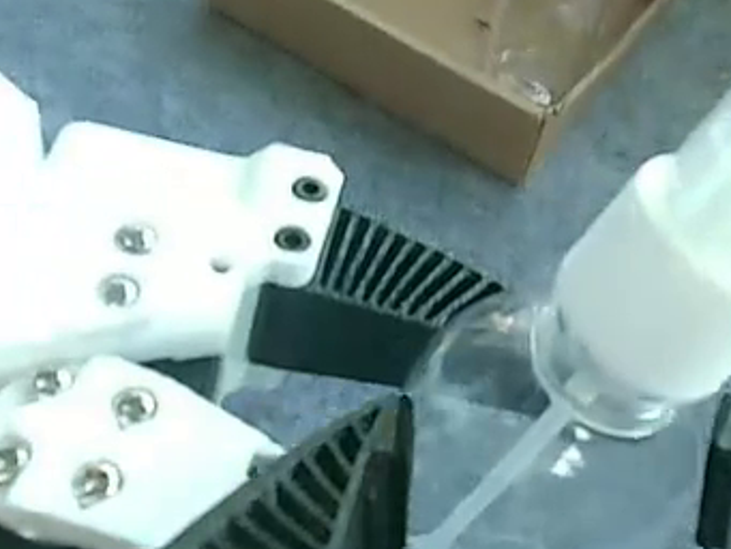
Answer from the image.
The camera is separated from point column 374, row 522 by 11.6 centimeters.
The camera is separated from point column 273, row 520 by 10.2 centimeters.
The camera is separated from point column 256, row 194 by 14.5 centimeters.
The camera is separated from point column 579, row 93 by 33.7 centimeters.
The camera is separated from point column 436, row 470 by 12.4 centimeters.
